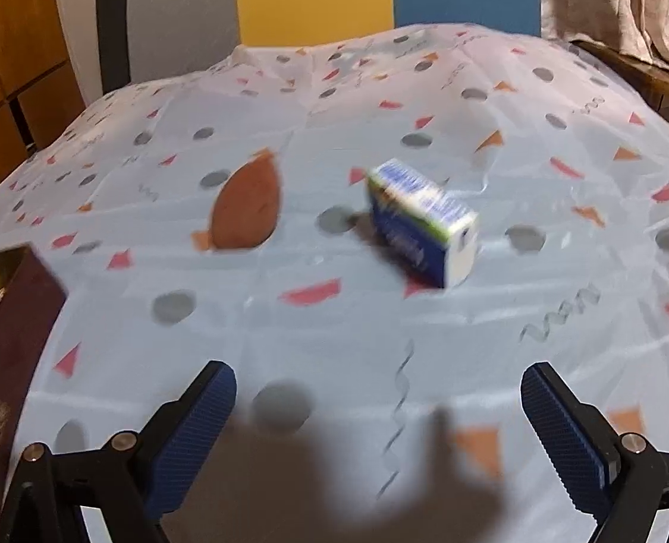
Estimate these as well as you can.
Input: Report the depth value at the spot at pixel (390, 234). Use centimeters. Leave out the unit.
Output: 23.0
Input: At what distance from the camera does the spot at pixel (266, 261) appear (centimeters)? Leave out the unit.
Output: 24.5
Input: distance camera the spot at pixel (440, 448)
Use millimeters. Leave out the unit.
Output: 149
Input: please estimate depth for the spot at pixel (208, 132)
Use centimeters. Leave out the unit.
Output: 46.3
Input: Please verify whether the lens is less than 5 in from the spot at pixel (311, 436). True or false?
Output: false
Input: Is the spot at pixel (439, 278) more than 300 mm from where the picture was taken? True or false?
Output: false
